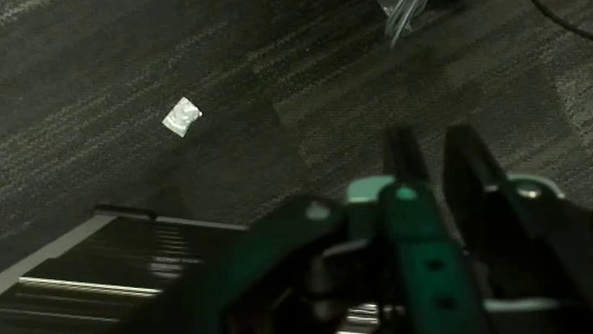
is the white scrap at (182, 117) closer than 70 centimetres to the camera
True or false?

false

